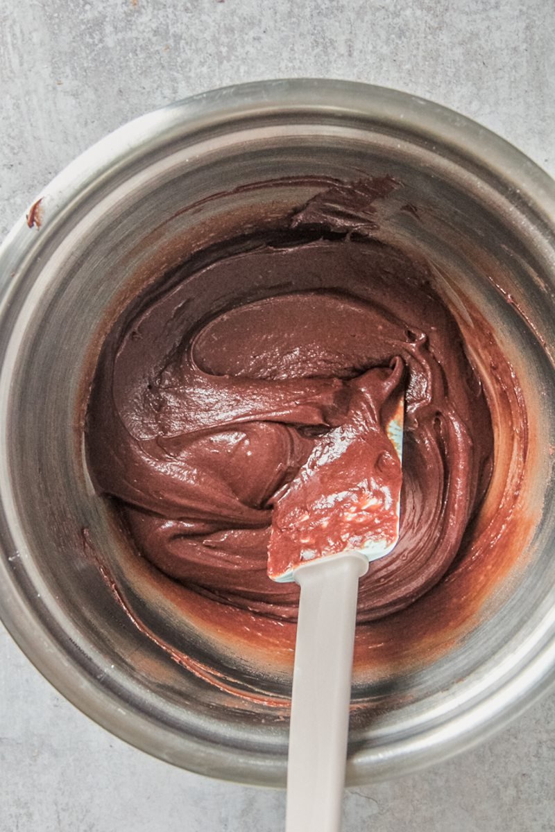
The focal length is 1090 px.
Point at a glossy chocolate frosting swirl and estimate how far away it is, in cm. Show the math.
Pixel: (276, 399)
Edge pixels: (93, 475), (459, 340)
Size in pixels = sqrt((459 - 93)^2 + (475 - 340)^2) = 390 px
Real size: about 16.5 cm
Depth = focal length * real size / size in pixels = 1090 * 16.5 / 390 = 46.1 cm
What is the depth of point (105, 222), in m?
0.390
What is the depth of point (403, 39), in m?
0.482
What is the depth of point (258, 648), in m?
0.451
